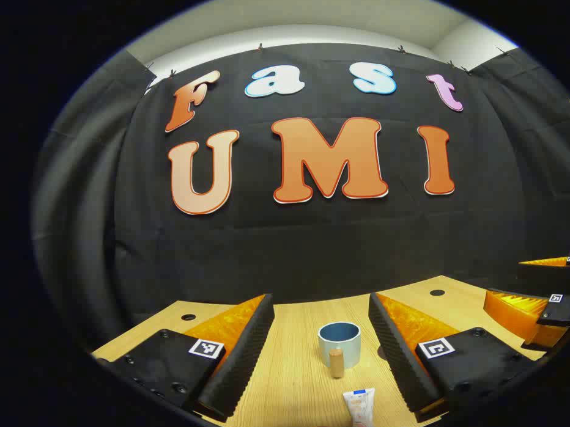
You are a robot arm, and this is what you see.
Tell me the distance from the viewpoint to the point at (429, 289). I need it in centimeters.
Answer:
The camera is 52.0 centimeters from the point at (429, 289).
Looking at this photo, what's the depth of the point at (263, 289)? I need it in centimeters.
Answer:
Around 68.0 centimeters.
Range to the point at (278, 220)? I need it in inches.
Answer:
Roughly 26.9 inches from the viewpoint.
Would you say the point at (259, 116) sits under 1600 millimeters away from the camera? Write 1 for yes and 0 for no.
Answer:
1
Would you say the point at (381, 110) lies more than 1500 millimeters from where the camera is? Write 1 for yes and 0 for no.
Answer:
0
